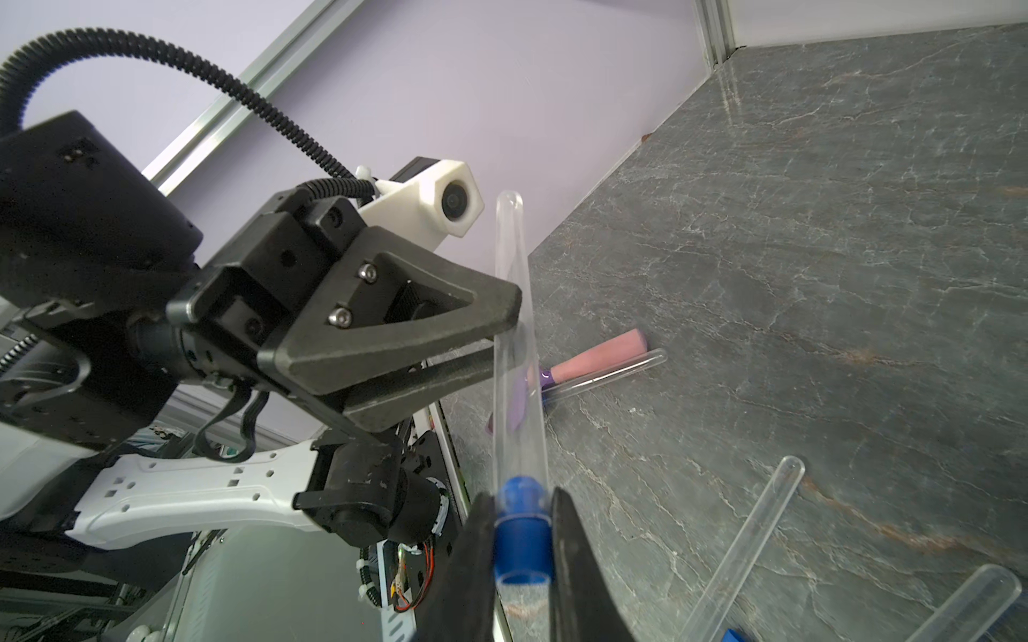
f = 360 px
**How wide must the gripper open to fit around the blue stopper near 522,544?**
1.2 centimeters

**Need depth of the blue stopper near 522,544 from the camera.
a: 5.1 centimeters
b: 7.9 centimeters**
b

